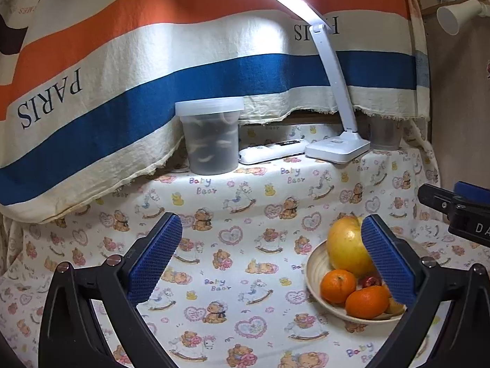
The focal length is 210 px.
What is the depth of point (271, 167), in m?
0.32
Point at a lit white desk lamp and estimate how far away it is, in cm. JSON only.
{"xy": [336, 146], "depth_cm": 35.0}
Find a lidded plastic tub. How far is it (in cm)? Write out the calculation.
Location: (210, 136)
Edge pixels: (209, 98), (215, 175)
Apparent size = sqrt((215 - 209)^2 + (175 - 98)^2) = 77 px
Actual size ≈ 10.7 cm
Depth = focal length * actual size / apparent size = 210 * 10.7 / 77 = 29.2 cm
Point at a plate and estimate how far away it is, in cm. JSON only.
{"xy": [315, 263], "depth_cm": 28.0}
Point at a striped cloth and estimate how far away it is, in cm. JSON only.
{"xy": [132, 42], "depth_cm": 20.3}
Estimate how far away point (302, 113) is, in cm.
47.7
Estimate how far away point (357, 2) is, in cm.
28.1
